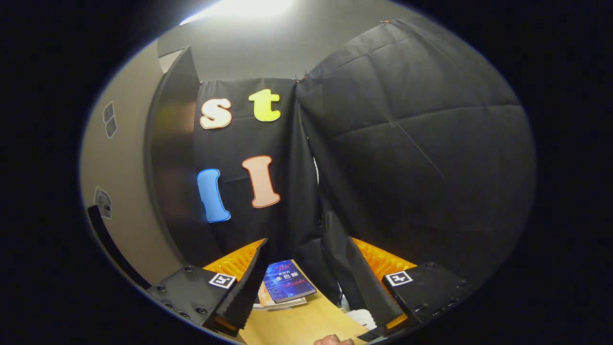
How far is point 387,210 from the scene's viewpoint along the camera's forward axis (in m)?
0.493

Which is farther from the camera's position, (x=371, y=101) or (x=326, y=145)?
(x=326, y=145)

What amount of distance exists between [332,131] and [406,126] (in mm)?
366

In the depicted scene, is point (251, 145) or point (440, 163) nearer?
point (440, 163)

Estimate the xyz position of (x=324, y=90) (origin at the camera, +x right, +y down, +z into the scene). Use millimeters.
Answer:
(81, -500, 679)

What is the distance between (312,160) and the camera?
90.2cm

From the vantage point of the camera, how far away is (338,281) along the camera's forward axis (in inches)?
30.20

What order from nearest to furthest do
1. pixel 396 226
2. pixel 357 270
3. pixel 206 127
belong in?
pixel 357 270 < pixel 396 226 < pixel 206 127

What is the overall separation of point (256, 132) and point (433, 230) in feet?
3.166

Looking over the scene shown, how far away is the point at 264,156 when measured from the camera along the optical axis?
2.742 feet

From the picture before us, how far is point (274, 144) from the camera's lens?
2.849 feet

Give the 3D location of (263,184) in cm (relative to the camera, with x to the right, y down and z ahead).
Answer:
(-25.5, 5.9, 82.6)

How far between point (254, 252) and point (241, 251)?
0.041 ft

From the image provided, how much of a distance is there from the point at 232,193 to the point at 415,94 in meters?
0.916

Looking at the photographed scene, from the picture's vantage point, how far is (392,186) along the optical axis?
45.5cm

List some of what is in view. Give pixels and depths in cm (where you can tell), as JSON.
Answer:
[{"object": "book", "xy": [288, 286], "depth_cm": 43.9}, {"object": "pale door panel", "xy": [124, 191]}]

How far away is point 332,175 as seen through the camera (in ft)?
2.502

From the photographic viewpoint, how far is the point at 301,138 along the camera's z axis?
91.4 centimetres
